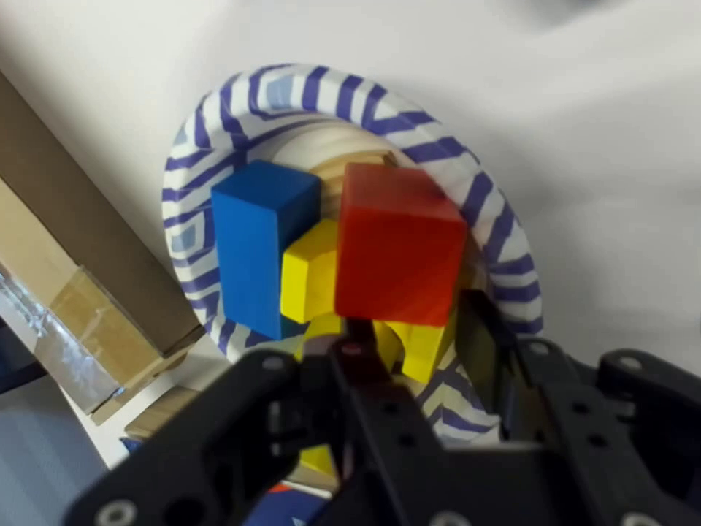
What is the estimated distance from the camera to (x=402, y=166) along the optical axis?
6.96 inches

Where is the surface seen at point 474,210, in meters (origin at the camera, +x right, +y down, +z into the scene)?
(0.032, -0.014, 0.142)

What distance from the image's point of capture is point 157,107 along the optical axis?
0.779 feet

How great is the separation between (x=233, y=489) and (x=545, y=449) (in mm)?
57

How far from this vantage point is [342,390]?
4.33 inches

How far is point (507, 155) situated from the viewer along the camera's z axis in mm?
171

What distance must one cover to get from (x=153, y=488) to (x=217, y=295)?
141 mm

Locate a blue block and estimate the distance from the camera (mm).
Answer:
(250, 256), 189 mm

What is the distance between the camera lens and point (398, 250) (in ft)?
0.469

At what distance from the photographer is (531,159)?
0.169 metres

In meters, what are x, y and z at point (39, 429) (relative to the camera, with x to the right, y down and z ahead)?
(-0.429, 0.230, 0.710)

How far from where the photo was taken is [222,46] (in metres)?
0.205

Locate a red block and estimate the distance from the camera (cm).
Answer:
[400,251], 14.3 cm

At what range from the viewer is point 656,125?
0.148 m

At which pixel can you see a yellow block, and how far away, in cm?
(426, 353), 16.7 cm

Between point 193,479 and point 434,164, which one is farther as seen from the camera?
point 434,164

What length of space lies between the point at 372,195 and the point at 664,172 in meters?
0.080

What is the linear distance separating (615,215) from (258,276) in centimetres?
11.6

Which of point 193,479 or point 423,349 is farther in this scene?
point 423,349

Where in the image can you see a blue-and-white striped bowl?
[185,212]

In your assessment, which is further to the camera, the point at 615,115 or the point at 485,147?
the point at 485,147
